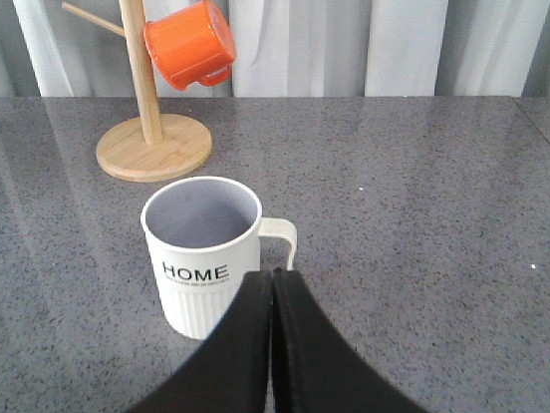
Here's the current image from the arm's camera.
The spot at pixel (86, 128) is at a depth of 24.3 inches.
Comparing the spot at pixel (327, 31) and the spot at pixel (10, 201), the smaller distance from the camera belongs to the spot at pixel (10, 201).
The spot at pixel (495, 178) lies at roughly 21.2 inches from the camera.
